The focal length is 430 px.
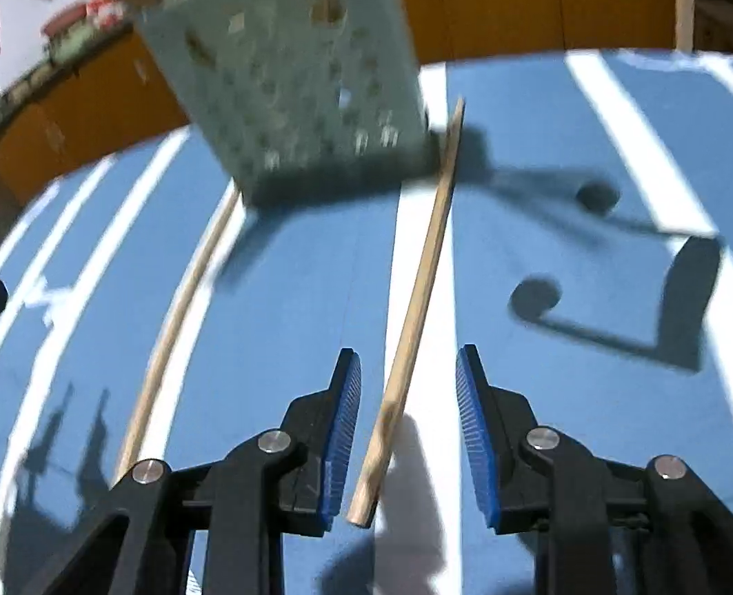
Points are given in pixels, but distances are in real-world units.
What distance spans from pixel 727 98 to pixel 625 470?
0.987 ft

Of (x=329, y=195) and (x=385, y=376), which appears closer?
(x=385, y=376)

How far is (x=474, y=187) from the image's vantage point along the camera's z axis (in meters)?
0.213

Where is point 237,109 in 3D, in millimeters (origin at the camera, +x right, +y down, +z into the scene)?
(-70, -97, 201)

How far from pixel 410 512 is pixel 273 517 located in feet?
0.247

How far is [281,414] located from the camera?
0.165 m

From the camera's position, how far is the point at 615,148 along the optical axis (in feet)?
0.658

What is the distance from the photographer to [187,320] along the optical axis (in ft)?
0.709

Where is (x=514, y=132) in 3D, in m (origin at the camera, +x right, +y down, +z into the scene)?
(0.089, -0.100, 0.234)

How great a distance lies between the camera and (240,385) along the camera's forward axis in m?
0.180

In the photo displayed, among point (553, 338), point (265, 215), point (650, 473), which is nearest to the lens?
point (650, 473)

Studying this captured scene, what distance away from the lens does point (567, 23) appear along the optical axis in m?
1.026

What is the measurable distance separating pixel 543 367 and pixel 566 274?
45 millimetres

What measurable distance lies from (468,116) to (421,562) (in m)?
0.255

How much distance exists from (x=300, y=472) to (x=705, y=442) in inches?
5.07

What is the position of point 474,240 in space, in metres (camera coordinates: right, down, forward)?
(0.049, -0.026, 0.191)

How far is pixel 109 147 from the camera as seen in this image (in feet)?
5.242

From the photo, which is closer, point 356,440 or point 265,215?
point 356,440

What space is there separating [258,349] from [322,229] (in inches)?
2.99

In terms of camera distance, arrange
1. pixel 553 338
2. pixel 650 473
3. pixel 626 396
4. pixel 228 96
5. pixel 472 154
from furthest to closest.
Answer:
pixel 472 154 > pixel 228 96 > pixel 553 338 > pixel 626 396 > pixel 650 473

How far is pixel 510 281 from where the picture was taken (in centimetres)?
17.1

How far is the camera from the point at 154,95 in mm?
1423

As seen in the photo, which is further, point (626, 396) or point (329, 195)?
point (329, 195)
